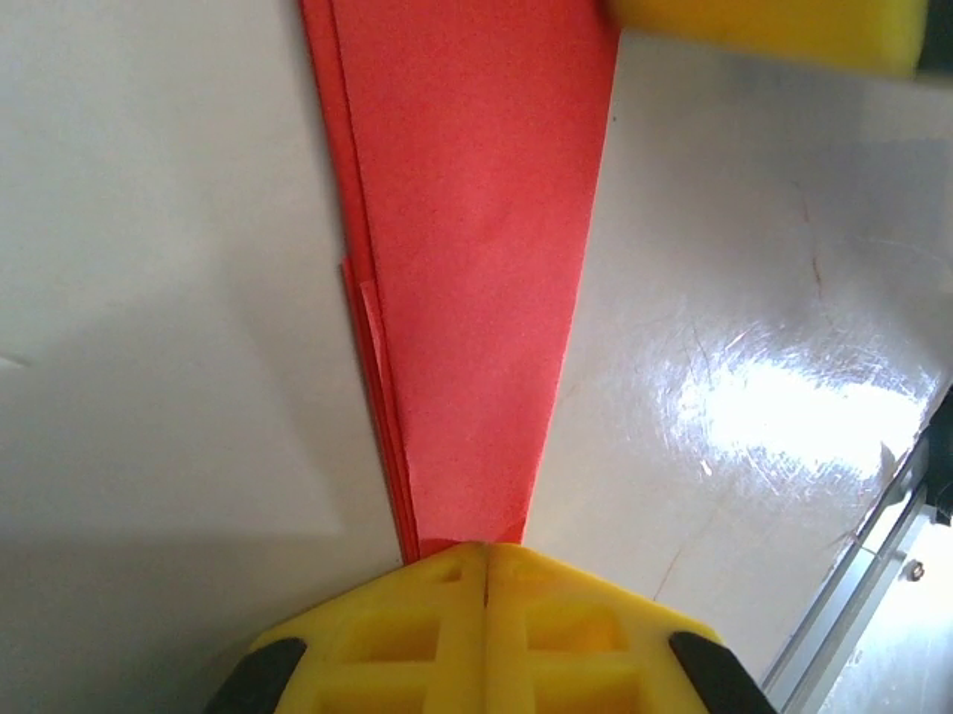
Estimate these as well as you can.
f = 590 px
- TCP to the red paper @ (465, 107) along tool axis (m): 0.01
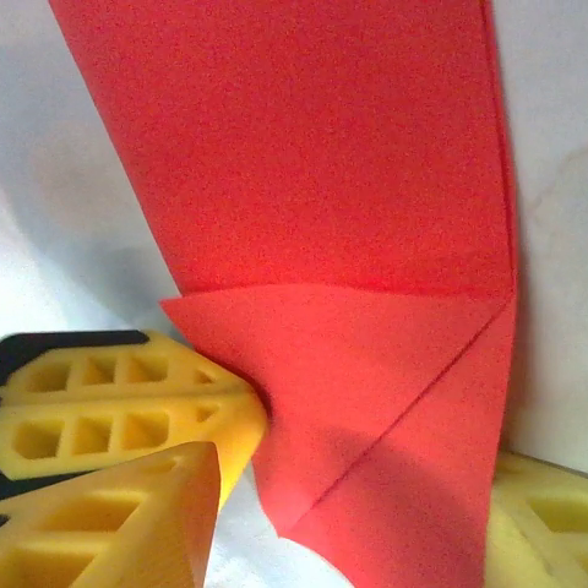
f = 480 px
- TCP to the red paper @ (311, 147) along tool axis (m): 0.02
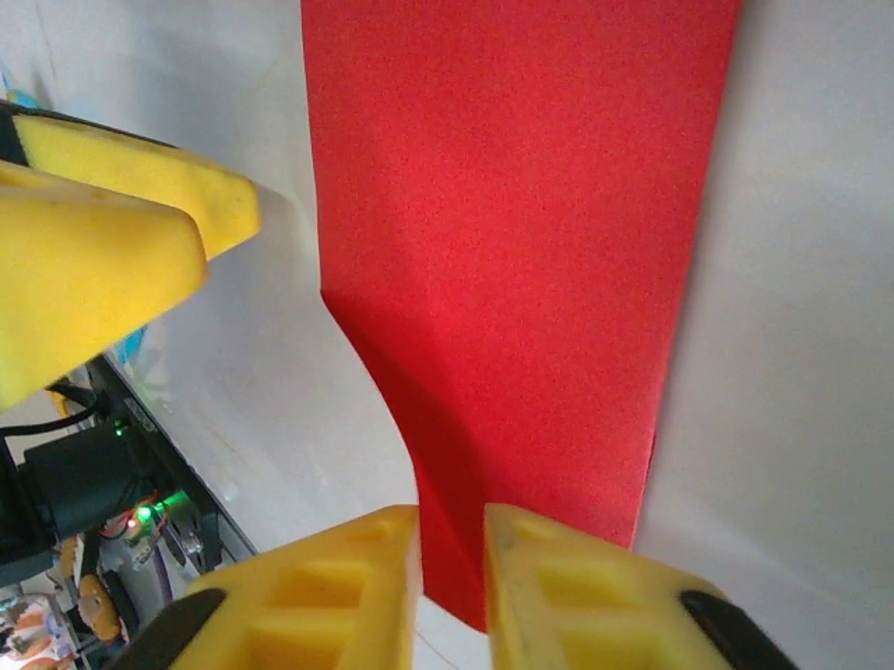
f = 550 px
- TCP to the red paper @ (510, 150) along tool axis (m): 0.04
